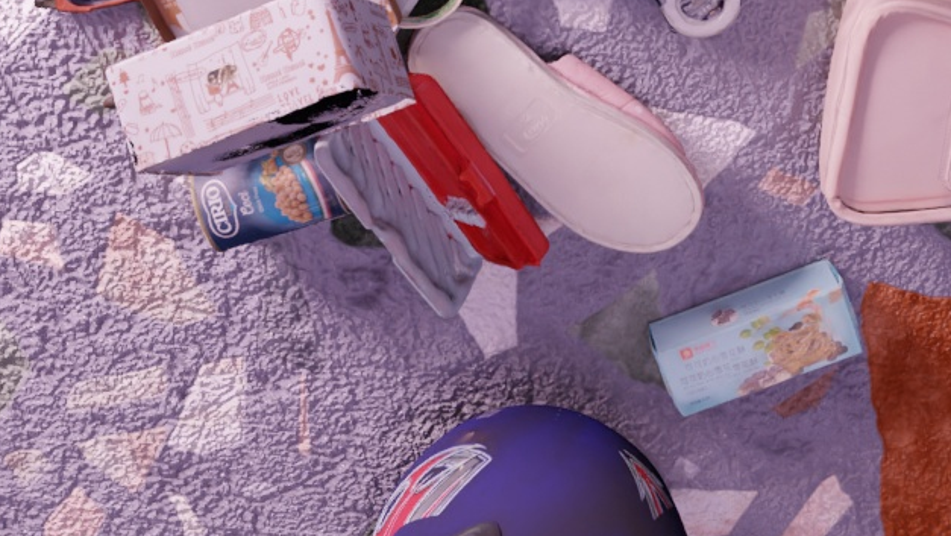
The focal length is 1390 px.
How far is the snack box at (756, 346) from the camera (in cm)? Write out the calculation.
Edge pixels: (660, 375), (851, 303)
Real size across the line of sight ≈ 17.9 cm
Apparent size = √((851 − 660)² + (375 − 303)²) = 204 px
Distance from the camera = focal length × real size / apparent size = 1390 × 17.9 / 204 = 122.0 cm
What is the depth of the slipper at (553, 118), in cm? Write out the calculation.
Edge pixels: (439, 21), (684, 238)
Real size across the line of sight ≈ 26.1 cm
Apparent size = √((684 − 439)² + (238 − 21)²) = 327 px
Distance from the camera = focal length × real size / apparent size = 1390 × 26.1 / 327 = 110.9 cm
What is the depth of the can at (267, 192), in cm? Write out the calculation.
Edge pixels: (196, 219), (327, 180)
Real size across the line of sight ≈ 10.8 cm
Apparent size = √((327 − 196)² + (219 − 180)²) = 137 px
Distance from the camera = focal length × real size / apparent size = 1390 × 10.8 / 137 = 109.6 cm
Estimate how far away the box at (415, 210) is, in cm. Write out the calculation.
Edge pixels: (409, 74), (543, 256)
Real size across the line of sight ≈ 17.8 cm
Apparent size = √((543 − 409)² + (256 − 74)²) = 226 px
Distance from the camera = focal length × real size / apparent size = 1390 × 17.8 / 226 = 109.5 cm
